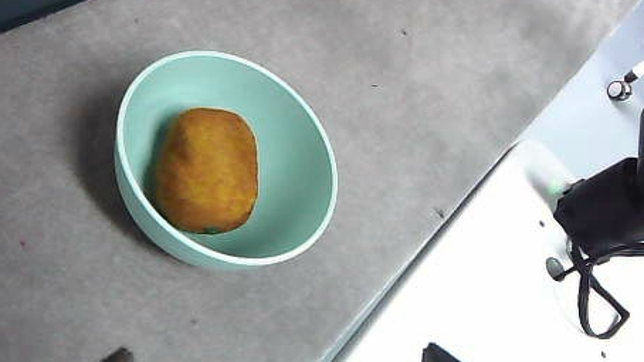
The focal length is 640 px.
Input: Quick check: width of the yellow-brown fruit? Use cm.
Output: 5.4 centimeters, roughly.
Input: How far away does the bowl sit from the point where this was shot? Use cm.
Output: Approximately 36.5 centimeters.
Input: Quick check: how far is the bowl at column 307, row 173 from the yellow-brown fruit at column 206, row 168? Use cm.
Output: Somewhere around 6.6 centimeters.
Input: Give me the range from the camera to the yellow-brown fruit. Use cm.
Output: The depth is 32.4 centimeters.
